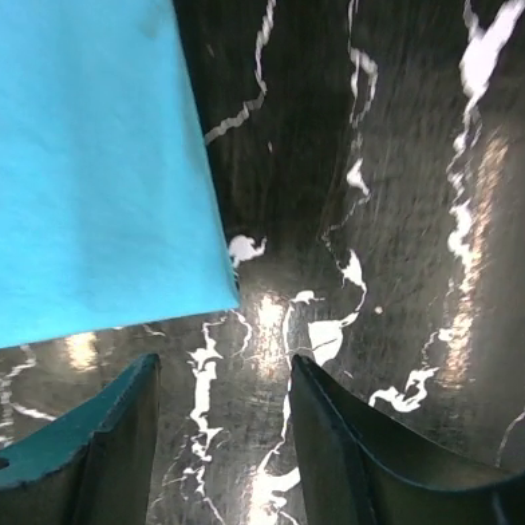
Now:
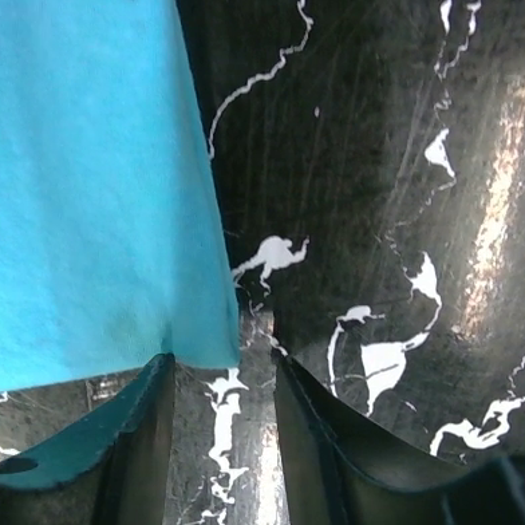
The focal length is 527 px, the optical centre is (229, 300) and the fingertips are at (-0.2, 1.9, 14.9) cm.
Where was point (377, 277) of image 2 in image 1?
[317, 268]
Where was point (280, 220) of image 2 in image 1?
[245, 224]
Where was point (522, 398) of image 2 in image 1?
[434, 368]
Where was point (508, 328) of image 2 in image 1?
[417, 310]
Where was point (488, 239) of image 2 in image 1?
[396, 240]
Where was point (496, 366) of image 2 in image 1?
[411, 341]
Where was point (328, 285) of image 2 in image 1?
[281, 274]
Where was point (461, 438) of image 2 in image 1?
[389, 403]
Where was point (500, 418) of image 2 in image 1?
[418, 385]
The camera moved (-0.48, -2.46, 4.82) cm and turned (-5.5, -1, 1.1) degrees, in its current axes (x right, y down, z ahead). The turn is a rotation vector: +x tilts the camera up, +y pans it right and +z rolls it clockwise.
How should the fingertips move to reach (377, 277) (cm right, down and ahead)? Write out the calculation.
In image 1: (317, 268)
Lens distortion: small
Corrected for the turn = (317, 268) rotated by (5.5, 1, -1.1) degrees = (326, 215)
Shift in y = 215 - 277 = -62 px
Pixels from centre = 215 - 300 = -85 px
Depth = (focal length * move down - pixels from centre * move ahead) / shift = (527 * (-2.46) - (-85) * 4.82) / (-62) = (-1296.42 - (-409.7)) / (-62) = -886.72 / (-62) = 14.3 cm
Right of the camera = (x - centre x) * depth / focal length = (377 - 229) * 14.3 / 527 = 4.0 cm
Down from the camera = (y - centre y) * depth / focal length = (277 - 300) * 14.3 / 527 = -0.6 cm
From the fingertips = (right, down, depth) - fingertips = (4.0, -0.6, 14.3) - (-0.2, 1.9, 14.9) = (4.2, -2.5, -0.6) cm
Between the fingers? no
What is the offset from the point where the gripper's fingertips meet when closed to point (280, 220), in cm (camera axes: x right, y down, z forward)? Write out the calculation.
In image 1: (245, 224)
Lens distortion: small
Corrected for the turn = (245, 224) rotated by (5.5, 1, -1.1) degrees = (253, 171)
Shift in y = 171 - 220 = -49 px
Pixels from centre = 171 - 300 = -129 px
Depth = (focal length * move down - pixels from centre * move ahead) / shift = (527 * (-2.46) - (-129) * 4.82) / (-49) = (-1296.42 - (-621.78)) / (-49) = -674.64 / (-49) = 13.8 cm
Right of the camera = (x - centre x) * depth / focal length = (280 - 229) * 13.8 / 527 = 1.3 cm
Down from the camera = (y - centre y) * depth / focal length = (220 - 300) * 13.8 / 527 = -2.1 cm
From the fingertips = (right, down, depth) - fingertips = (1.3, -2.1, 13.8) - (-0.2, 1.9, 14.9) = (1.5, -4.0, -1.1) cm
Between the fingers? no
